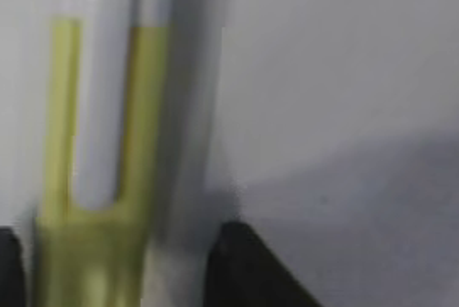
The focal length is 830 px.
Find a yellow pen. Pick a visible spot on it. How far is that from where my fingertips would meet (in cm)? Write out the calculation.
Where the fingertips would meet: pixel (108, 250), depth ~ 12.1 cm
Yellow pen: pixel (110, 27), depth ~ 10.5 cm
Ahead = object depth - fingertip depth = 10.5 - 12.1 = -1.6 cm
Right of the fingertips ~ 0.0 cm
Down from the fingertips ~ -3.1 cm
Total distance = sqrt(ahead**2 + right**2 + down**2) = sqrt((-1.6)**2 + 0.0**2 + (-3.1)**2) = 3.5 cm
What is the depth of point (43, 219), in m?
0.11
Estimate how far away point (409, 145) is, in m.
0.11
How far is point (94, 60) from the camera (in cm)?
10.5
